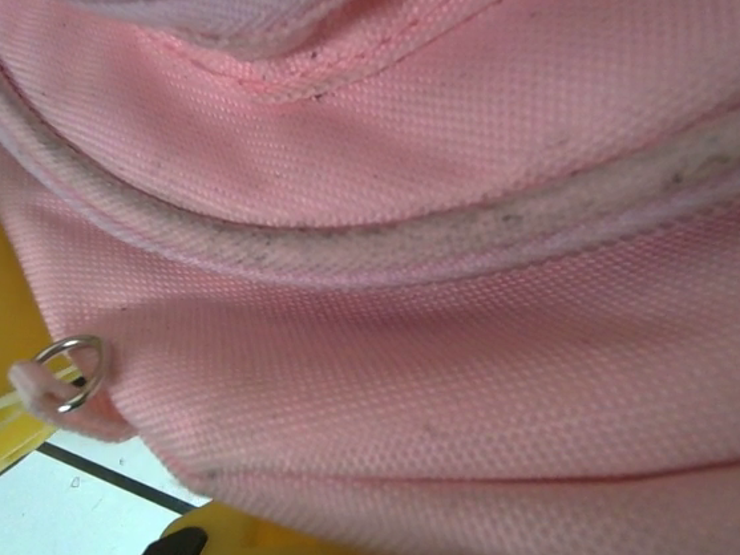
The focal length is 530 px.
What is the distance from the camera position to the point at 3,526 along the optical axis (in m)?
0.168

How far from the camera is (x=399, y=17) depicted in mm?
108

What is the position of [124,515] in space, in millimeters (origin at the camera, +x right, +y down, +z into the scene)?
(-74, 72, 155)

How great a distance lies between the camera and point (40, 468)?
16.7cm

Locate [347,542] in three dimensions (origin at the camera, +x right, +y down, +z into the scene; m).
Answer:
(-0.003, 0.030, 0.058)

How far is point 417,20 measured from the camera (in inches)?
4.26

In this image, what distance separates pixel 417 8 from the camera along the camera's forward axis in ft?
0.353

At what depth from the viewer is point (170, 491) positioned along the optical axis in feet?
0.501

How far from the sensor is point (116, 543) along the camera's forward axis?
15.5 cm

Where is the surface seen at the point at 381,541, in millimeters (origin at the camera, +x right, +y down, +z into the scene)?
(1, 29, 58)

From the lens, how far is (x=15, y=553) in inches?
6.47

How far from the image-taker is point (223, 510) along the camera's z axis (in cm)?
6.6
